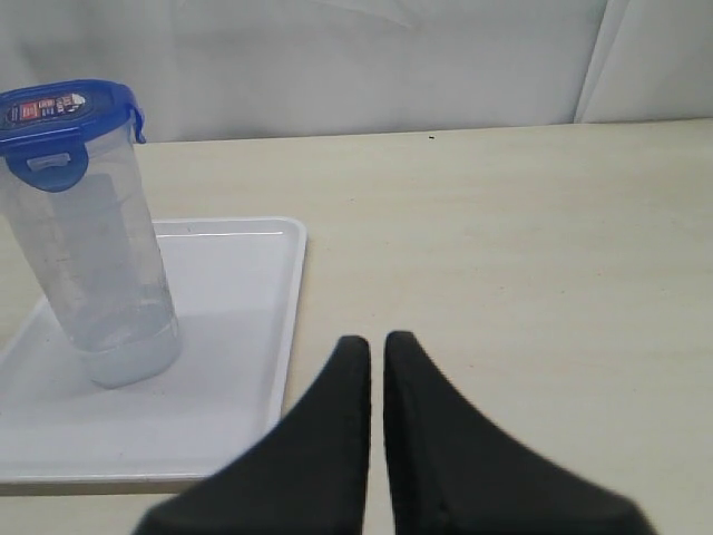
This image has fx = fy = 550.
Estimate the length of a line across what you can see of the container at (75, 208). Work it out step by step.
Real size ≈ 18.9 cm
Edge pixels: (58, 84), (110, 387)
Size in pixels = √((110 − 58)² + (387 − 84)²) = 307 px
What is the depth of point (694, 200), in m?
0.530
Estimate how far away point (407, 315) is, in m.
0.406
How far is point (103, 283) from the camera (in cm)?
31.3
